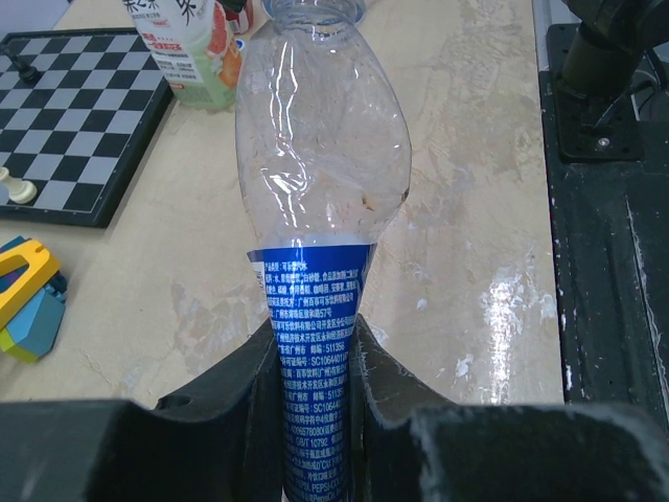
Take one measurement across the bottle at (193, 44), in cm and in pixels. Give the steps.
Real size ≈ 8.8 cm
Opposite edges: (156, 63), (229, 27)
Apparent size = √((229 - 156)² + (63 - 27)²) = 81 px
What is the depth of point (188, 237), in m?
0.404
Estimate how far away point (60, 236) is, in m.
0.426
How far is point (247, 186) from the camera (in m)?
0.108
